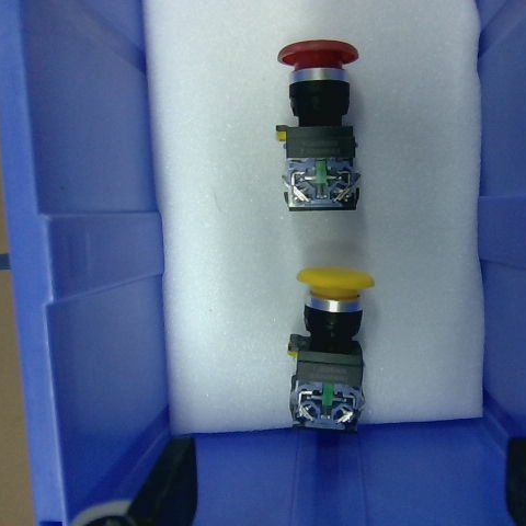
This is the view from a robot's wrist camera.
What is the longest measurement of the yellow-capped button located at (329, 282)?
Answer:
1.3 in.
How long does the red-capped button located at (309, 54) measure from end to end?
Answer:
1.5 in.
